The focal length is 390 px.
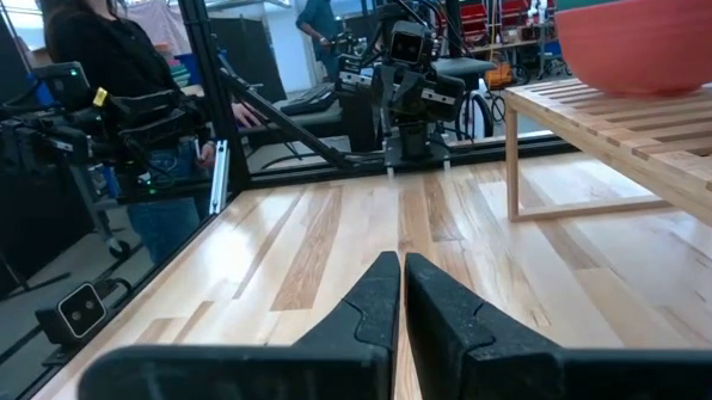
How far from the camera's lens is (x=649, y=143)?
20.5cm

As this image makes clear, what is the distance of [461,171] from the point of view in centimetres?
68.0

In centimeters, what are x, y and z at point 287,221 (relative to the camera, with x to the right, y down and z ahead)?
(-10.6, 3.3, 60.3)

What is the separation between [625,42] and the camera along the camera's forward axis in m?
0.267

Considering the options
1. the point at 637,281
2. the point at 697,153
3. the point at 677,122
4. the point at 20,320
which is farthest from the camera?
the point at 20,320

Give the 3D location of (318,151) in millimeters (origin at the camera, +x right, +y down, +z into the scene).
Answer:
(-74, -96, 766)

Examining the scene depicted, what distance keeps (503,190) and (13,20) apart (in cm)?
310.0

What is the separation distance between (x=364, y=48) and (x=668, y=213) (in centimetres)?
45.2

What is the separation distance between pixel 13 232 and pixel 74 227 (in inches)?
18.53

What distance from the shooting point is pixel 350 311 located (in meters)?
0.071

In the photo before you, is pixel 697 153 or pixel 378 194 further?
pixel 378 194

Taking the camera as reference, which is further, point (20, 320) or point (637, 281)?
point (20, 320)

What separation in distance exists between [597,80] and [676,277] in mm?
201

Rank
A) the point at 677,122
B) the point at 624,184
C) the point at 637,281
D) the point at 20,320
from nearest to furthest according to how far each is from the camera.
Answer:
1. the point at 677,122
2. the point at 637,281
3. the point at 624,184
4. the point at 20,320

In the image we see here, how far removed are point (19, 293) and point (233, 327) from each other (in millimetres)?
2988

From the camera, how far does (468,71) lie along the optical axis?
3.378 feet

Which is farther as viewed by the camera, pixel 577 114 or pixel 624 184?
pixel 624 184

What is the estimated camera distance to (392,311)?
0.071m

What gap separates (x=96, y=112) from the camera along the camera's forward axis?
28.89 inches

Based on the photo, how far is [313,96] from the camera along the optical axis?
1.228 metres

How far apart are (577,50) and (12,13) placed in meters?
3.210

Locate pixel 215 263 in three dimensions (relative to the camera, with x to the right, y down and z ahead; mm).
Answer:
(-187, 84, 518)

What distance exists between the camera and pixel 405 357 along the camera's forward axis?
31.4 cm
